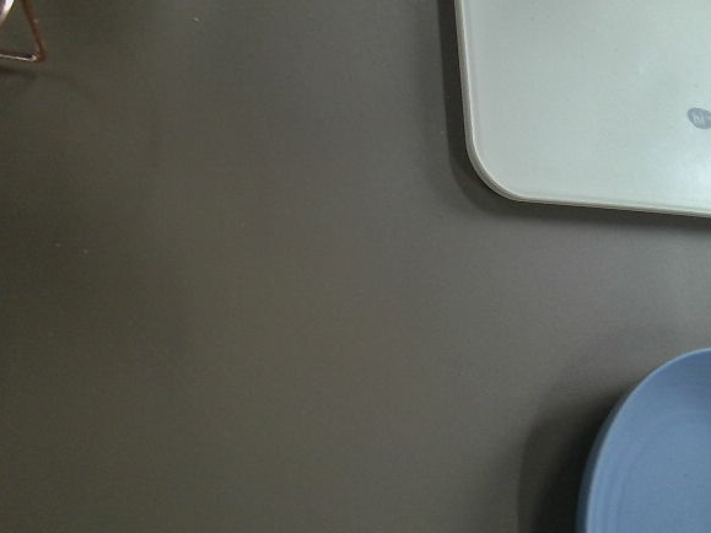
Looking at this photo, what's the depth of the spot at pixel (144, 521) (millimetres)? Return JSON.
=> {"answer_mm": 248}
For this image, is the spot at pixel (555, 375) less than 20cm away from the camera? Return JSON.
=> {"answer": false}
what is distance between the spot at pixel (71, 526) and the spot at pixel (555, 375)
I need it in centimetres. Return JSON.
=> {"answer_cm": 25.9}
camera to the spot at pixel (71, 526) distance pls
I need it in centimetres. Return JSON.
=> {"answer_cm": 23.8}
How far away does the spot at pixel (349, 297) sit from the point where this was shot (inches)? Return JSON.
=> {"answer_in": 11.9}
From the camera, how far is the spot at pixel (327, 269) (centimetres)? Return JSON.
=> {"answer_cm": 30.0}
